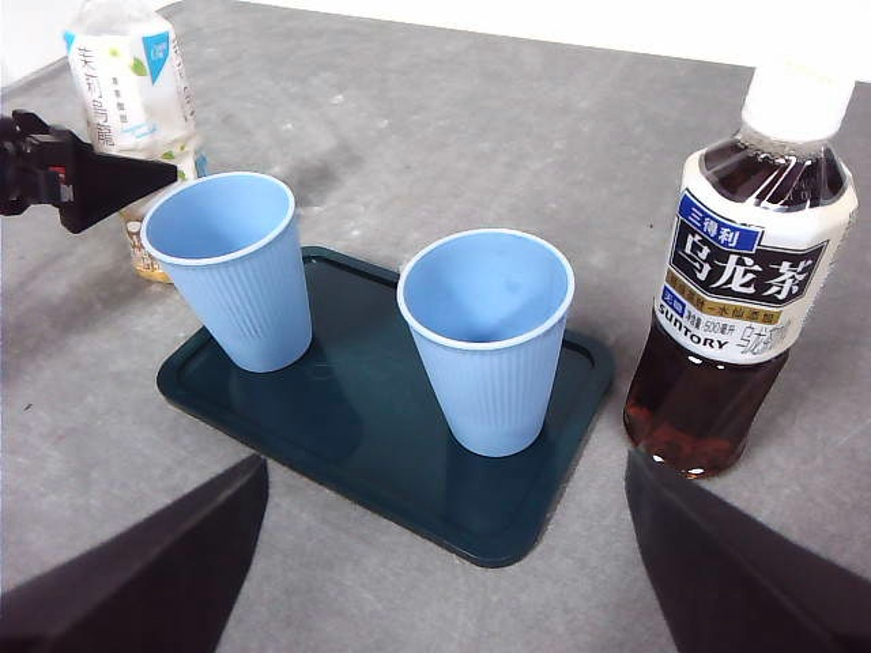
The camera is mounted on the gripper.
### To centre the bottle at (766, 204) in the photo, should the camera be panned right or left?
Right.

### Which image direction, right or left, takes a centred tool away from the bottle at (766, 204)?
Left.

